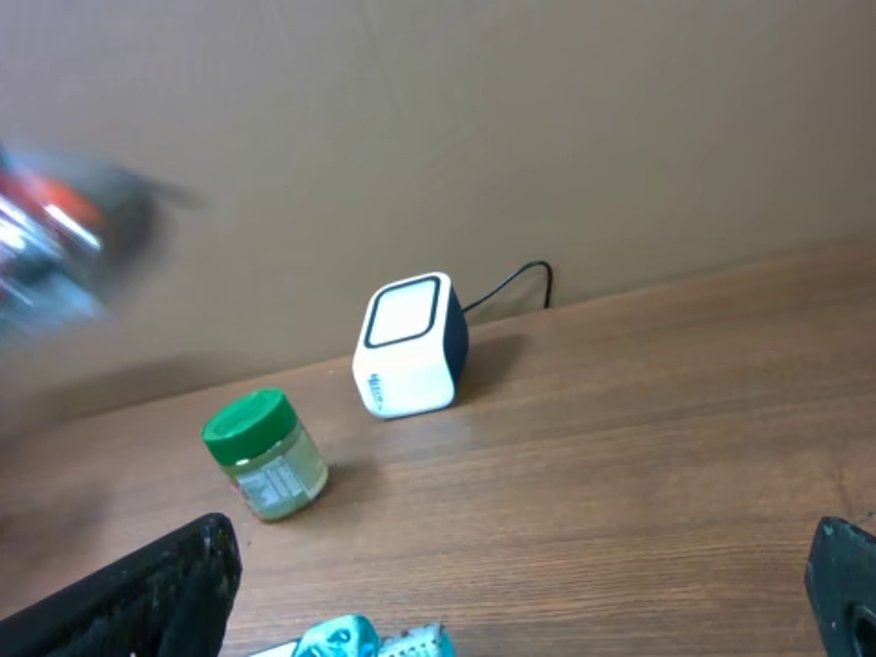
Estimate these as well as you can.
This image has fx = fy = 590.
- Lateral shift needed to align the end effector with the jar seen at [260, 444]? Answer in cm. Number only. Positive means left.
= 19
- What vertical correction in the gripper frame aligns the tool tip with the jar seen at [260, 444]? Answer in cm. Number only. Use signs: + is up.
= -18
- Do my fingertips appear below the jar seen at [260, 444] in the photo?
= yes
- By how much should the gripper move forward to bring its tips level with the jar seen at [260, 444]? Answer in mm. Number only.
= 281
